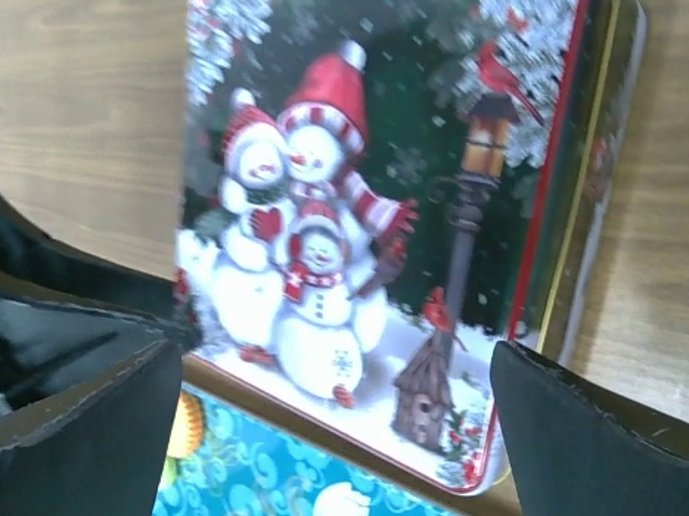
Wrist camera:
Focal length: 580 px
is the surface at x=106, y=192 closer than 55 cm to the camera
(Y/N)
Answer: Y
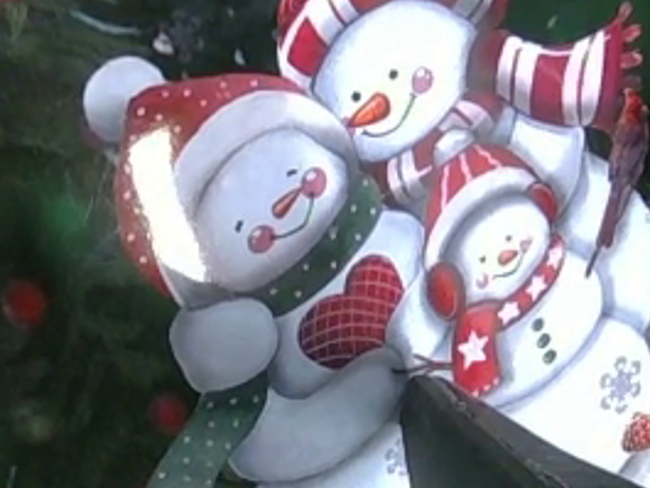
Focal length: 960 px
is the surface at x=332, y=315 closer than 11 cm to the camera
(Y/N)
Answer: N
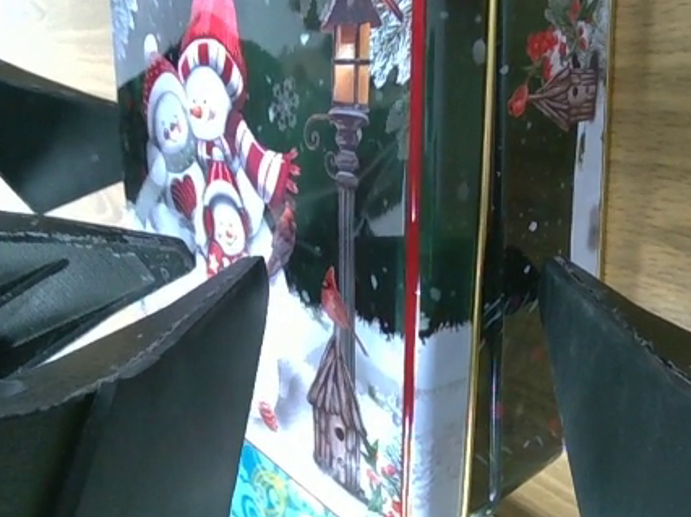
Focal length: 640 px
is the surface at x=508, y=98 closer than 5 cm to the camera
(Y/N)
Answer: N
